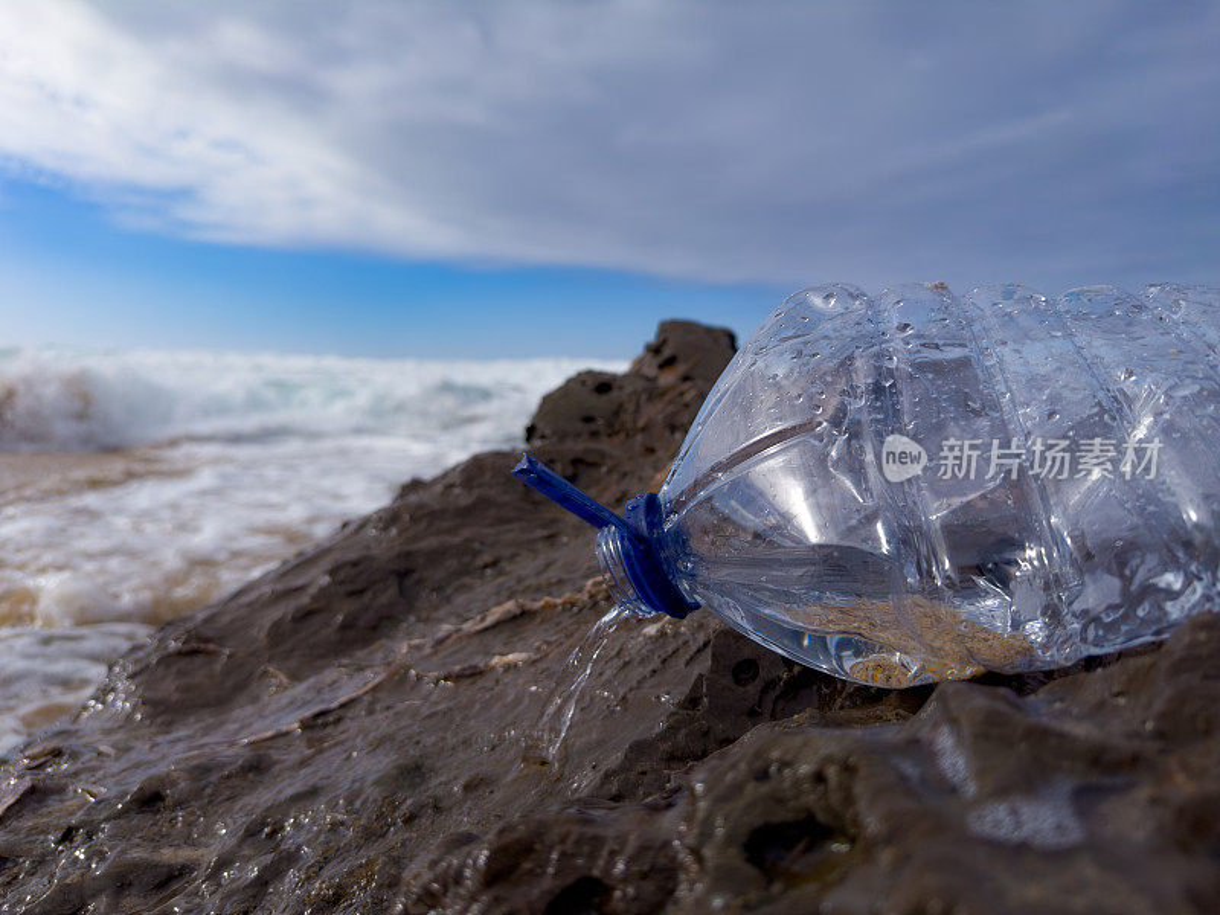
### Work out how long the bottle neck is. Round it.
0.04 m

